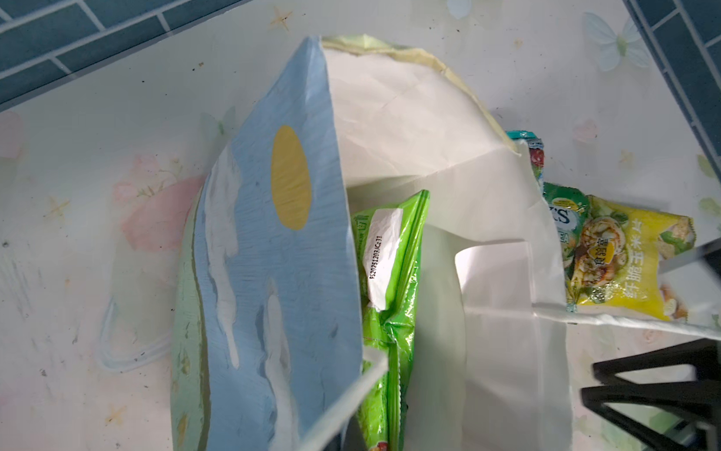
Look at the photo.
How far is the surface at (155, 26) away from the surface at (650, 96)?
Answer:
660 millimeters
Which would the camera see as farther away: the surface at (112, 299) or the surface at (460, 18)?
Answer:
the surface at (460, 18)
Depth reading at the surface at (668, 292)?
Answer:
380 millimeters
Tell me the distance from the viewpoint to the surface at (81, 49).
Answer:
327 millimeters
